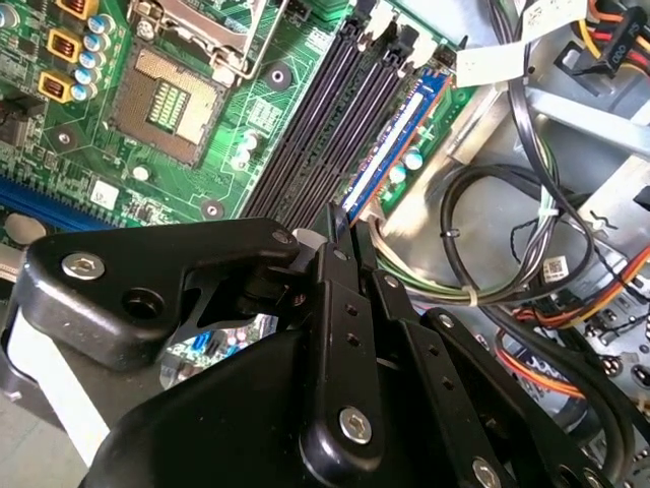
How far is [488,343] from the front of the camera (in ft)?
0.858

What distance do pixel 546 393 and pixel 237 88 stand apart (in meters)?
0.251

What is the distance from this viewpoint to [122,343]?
0.207 ft

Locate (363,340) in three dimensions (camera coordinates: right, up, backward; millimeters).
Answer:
(8, -20, -84)

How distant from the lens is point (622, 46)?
15.3cm

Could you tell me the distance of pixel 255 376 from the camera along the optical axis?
0.236 feet

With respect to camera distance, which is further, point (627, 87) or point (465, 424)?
point (627, 87)

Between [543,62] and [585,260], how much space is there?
0.297 feet

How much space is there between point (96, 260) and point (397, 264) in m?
0.128

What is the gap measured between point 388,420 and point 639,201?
0.154 m

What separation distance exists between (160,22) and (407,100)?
0.108m

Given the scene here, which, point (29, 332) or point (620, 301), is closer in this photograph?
point (29, 332)

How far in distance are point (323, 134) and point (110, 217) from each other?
0.120m

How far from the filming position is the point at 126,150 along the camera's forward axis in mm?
193

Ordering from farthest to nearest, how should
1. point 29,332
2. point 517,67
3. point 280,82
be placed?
point 280,82 > point 517,67 > point 29,332

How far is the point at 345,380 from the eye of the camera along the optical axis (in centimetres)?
7.0

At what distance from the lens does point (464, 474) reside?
62 mm

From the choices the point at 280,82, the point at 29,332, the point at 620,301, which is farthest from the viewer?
the point at 620,301

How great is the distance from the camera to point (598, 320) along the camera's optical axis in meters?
0.240

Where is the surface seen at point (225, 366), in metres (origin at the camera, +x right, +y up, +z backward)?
(-0.017, -0.022, -0.071)

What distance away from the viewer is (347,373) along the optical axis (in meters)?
0.072

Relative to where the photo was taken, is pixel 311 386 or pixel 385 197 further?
pixel 385 197

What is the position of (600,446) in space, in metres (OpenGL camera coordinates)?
(0.138, -0.101, -0.198)
